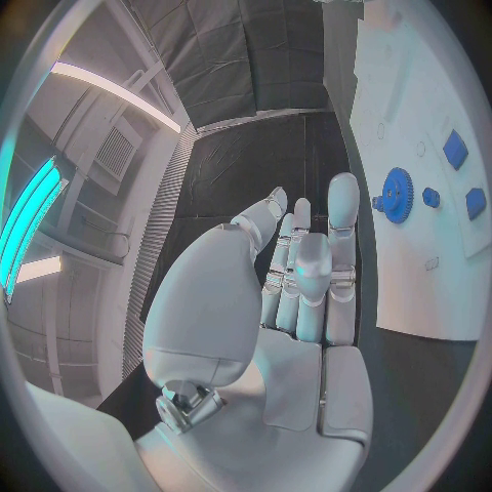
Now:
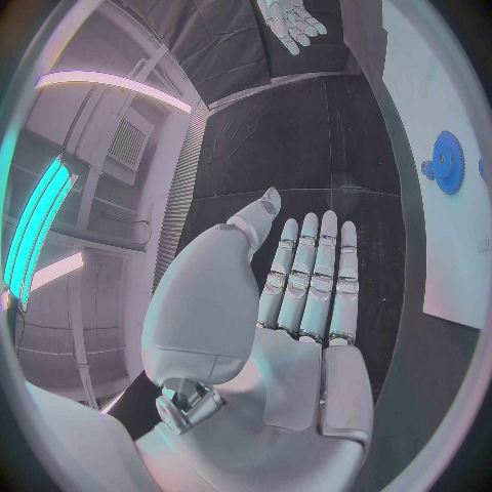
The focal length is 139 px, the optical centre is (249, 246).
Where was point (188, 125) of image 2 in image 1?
[175, 144]
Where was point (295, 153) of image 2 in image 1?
[273, 183]
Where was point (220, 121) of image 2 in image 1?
[207, 146]
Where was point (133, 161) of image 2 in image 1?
[119, 171]
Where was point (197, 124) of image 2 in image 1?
[184, 145]
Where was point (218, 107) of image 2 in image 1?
[206, 131]
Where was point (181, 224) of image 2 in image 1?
[161, 242]
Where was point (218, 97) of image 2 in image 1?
[207, 123]
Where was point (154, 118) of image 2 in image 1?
[143, 131]
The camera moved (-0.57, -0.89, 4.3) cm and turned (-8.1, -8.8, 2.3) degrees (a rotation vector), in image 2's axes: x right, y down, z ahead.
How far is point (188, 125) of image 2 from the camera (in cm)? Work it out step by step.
Same point in image 1: (175, 144)
Lens distortion: too large to triangulate
Depth by eye: about 140.0 cm
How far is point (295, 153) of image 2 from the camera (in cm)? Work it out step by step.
Same point in image 1: (273, 183)
Lens distortion: too large to triangulate
Depth by eye: about 72.4 cm
